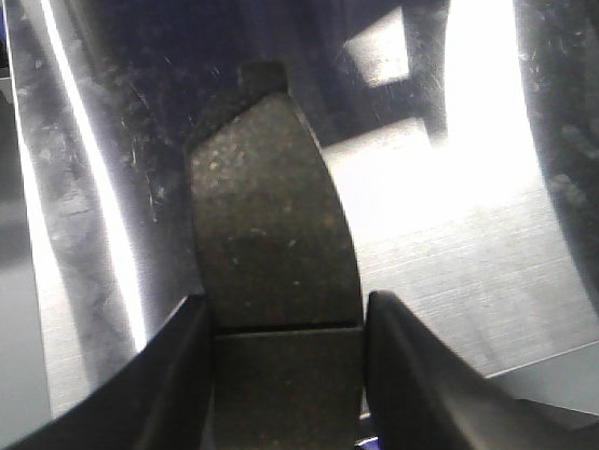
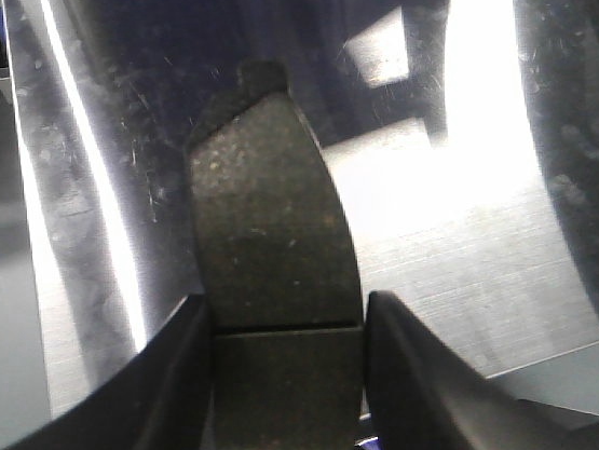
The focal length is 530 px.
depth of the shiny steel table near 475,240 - 32.3 cm
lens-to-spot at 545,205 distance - 33.3 cm
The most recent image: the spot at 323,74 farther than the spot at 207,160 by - 24.9 cm
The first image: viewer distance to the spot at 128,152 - 33.6 cm
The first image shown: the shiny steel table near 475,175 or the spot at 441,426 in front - The spot at 441,426
